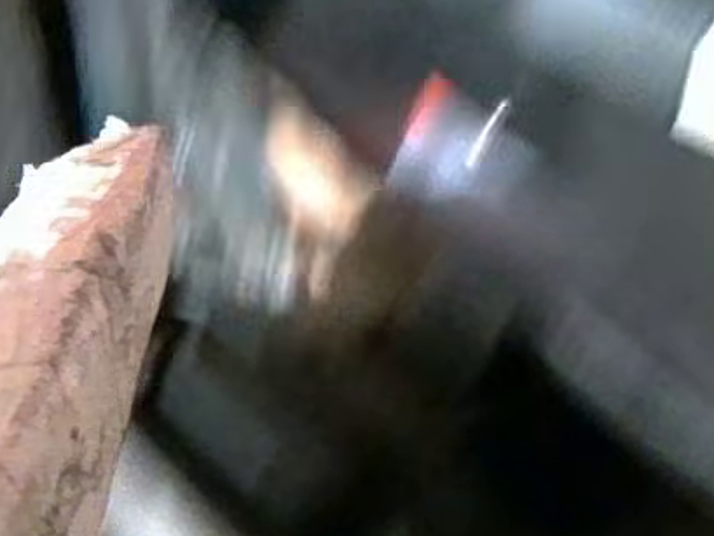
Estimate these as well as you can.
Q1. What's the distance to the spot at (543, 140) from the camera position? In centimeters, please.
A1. 28.9 cm

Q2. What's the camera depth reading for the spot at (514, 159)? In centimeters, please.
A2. 30.3 cm

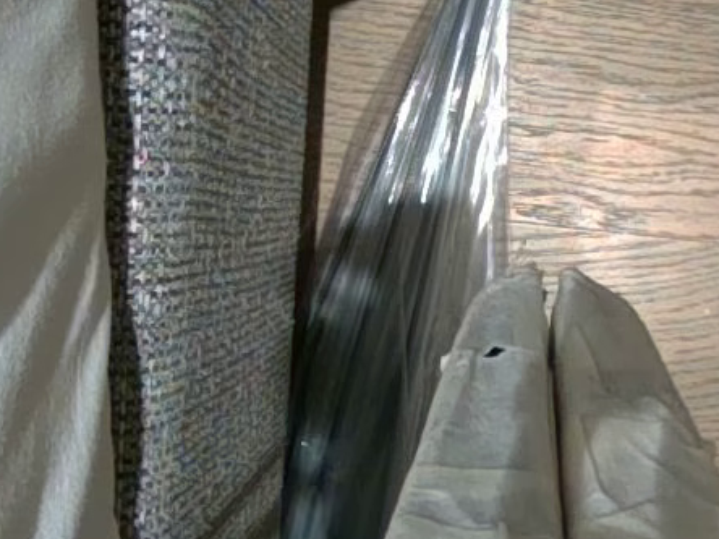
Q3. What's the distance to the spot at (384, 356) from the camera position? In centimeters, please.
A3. 53.8 cm

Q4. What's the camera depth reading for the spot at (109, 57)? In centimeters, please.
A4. 26.7 cm

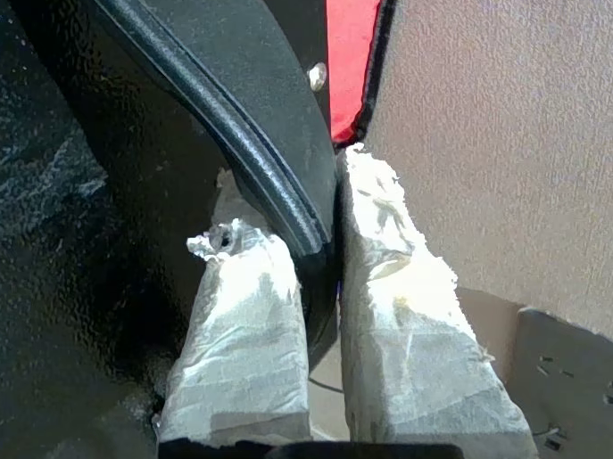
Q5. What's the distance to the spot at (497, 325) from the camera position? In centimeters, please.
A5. 44.0 cm

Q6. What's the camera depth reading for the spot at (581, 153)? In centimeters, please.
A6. 32.2 cm

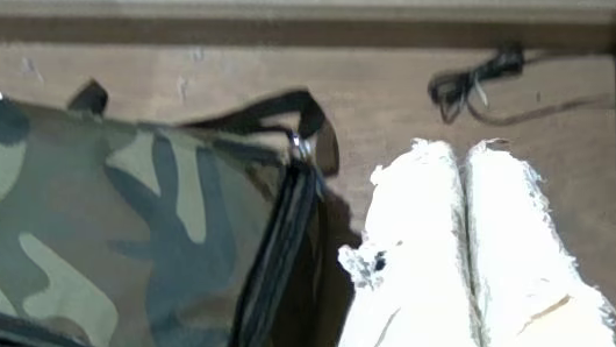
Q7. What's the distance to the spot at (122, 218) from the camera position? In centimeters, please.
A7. 60.2 cm

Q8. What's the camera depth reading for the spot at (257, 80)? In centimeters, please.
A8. 83.3 cm

